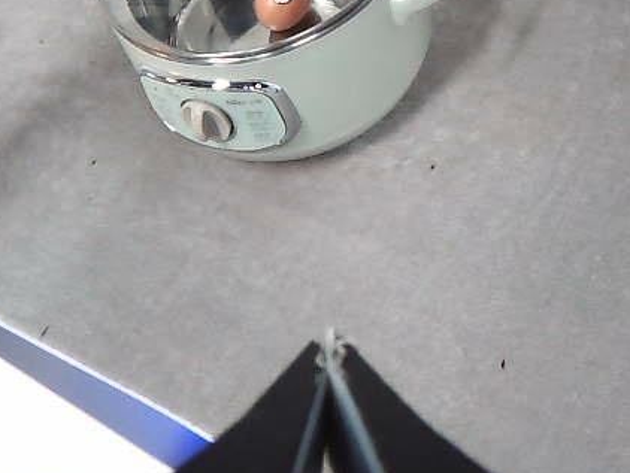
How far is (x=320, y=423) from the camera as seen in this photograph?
0.111 meters

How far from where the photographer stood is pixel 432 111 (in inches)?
21.44

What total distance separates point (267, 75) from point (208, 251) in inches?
6.17

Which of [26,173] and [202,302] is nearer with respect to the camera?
[202,302]

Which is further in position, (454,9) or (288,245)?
(454,9)

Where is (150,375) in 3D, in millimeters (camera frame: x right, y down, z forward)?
(-119, 100, 492)

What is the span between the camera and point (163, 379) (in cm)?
48.8

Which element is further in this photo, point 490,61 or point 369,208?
point 490,61

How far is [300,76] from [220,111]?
6.1 centimetres

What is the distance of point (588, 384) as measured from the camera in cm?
42.2

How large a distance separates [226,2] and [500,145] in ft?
0.858

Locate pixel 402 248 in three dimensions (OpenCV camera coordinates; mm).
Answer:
(65, 9, 495)

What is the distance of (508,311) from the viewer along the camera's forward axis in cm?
45.6

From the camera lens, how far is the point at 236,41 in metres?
0.578

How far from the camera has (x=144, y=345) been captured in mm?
504

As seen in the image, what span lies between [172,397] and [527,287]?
0.852 feet

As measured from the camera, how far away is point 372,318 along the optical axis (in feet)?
1.559
